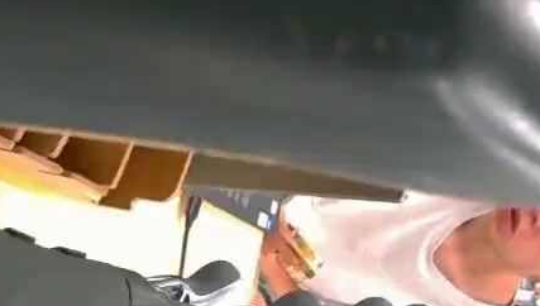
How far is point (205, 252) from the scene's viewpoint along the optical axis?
2.064ft

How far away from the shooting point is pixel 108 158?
0.302 metres

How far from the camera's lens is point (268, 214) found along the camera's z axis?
0.739m

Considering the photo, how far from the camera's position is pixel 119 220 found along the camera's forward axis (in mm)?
484

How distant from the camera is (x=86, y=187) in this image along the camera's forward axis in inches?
11.77

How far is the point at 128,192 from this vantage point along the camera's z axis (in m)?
0.320
